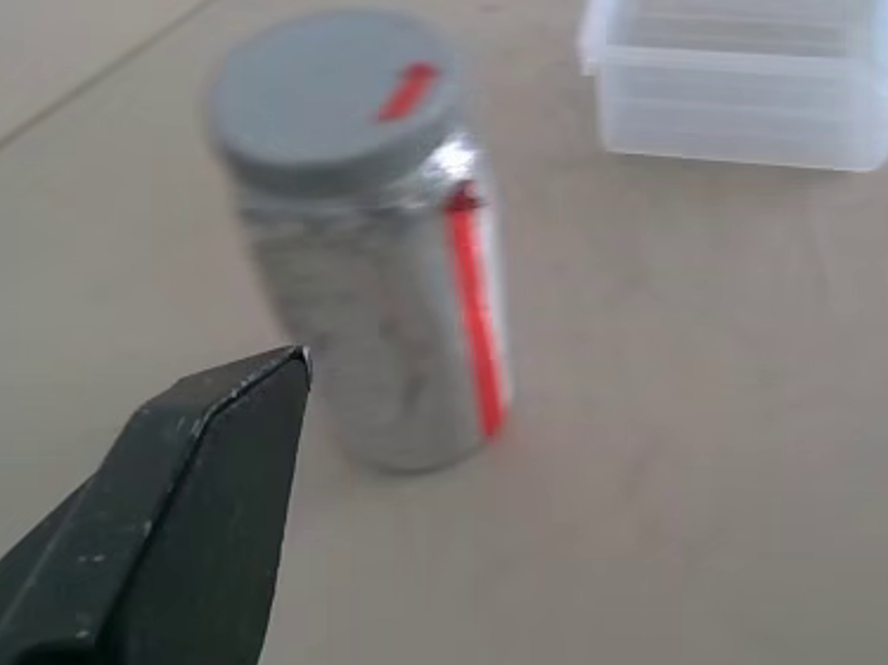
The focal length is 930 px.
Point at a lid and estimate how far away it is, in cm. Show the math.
Location: (332, 98)
Opposite edges: (209, 117), (458, 86)
Span in pixels = √((458 - 209)² + (117 - 86)²) = 251 px
Actual span ≈ 4.5 cm
Distance = focal length · actual span / span in pixels = 930 · 4.5 / 251 = 16.7 cm
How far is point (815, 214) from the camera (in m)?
0.28
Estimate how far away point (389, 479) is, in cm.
23.0
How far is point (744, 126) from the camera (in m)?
0.28
